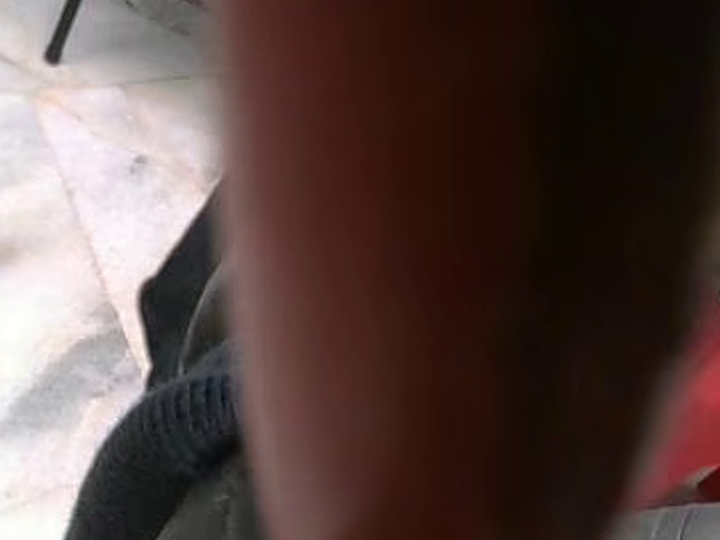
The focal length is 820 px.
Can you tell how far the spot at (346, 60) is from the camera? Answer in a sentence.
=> The spot at (346, 60) sits about 56 mm away.
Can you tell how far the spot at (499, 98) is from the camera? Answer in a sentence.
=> The spot at (499, 98) sits about 52 mm away.
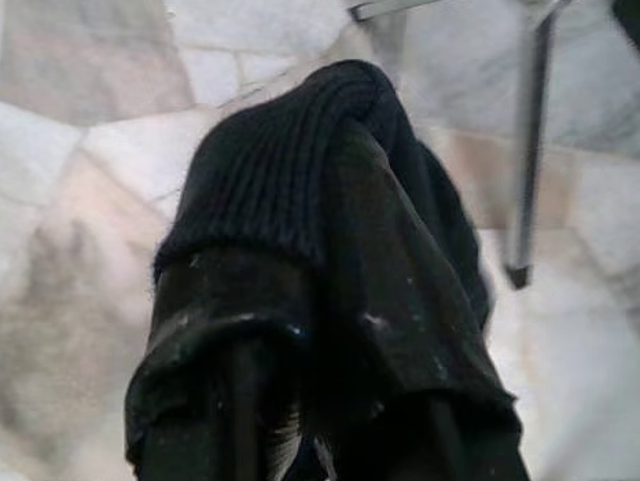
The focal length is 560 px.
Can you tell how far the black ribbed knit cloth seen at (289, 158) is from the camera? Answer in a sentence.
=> The black ribbed knit cloth seen at (289, 158) sits about 65 mm away.
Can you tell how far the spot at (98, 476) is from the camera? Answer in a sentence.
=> The spot at (98, 476) sits about 598 mm away.
